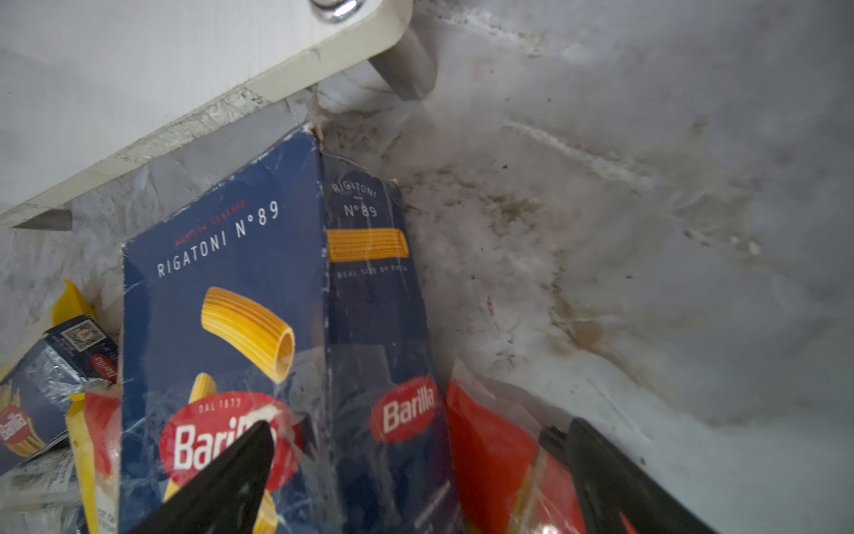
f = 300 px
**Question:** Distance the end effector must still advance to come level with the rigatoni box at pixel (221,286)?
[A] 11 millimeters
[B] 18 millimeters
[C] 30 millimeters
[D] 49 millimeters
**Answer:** [D]

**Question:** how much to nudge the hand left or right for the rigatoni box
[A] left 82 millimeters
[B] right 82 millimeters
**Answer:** [A]

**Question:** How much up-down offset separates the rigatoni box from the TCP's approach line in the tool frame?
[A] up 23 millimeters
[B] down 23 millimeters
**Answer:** [A]

